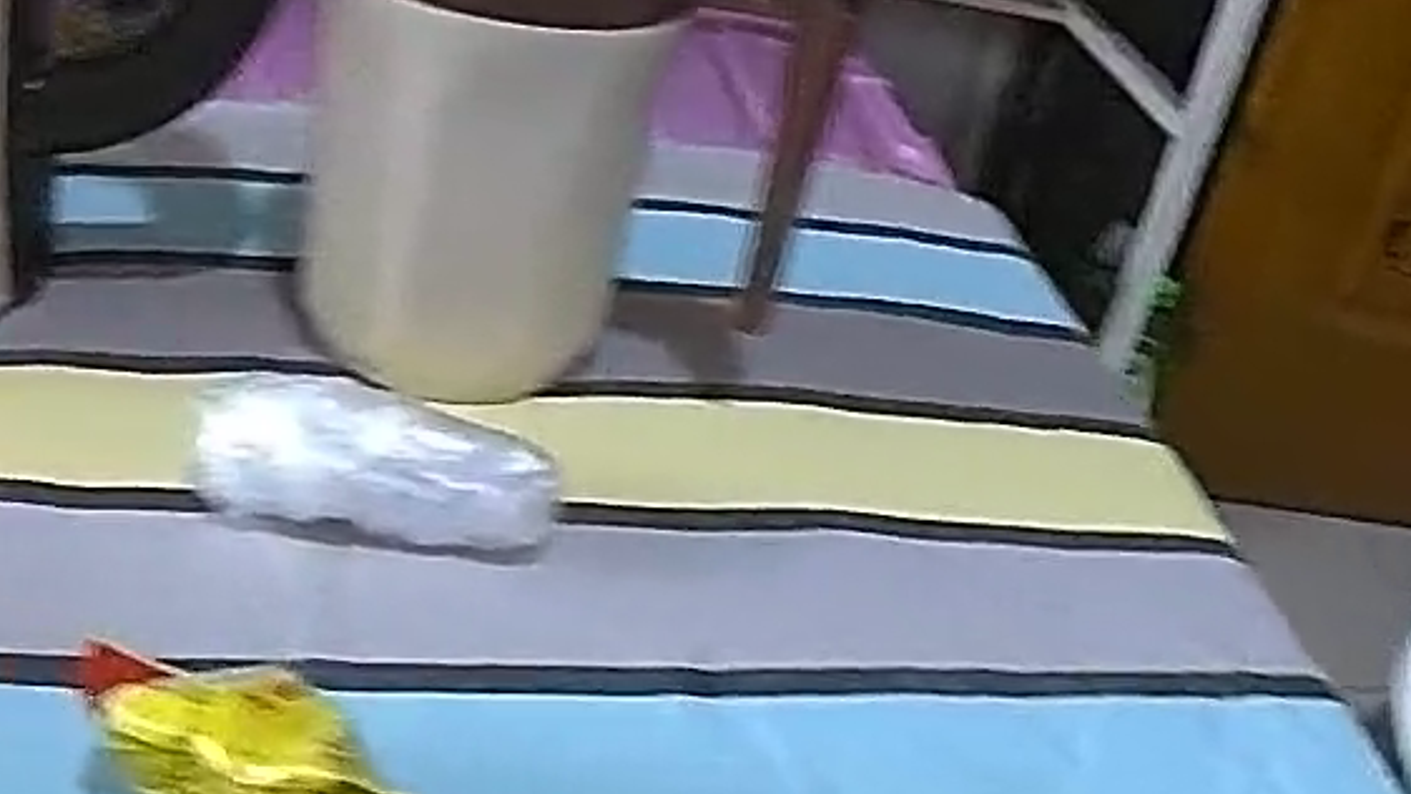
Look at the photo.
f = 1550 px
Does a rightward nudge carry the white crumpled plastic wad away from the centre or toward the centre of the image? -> Toward the centre
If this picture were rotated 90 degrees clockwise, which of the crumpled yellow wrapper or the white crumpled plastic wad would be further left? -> The crumpled yellow wrapper
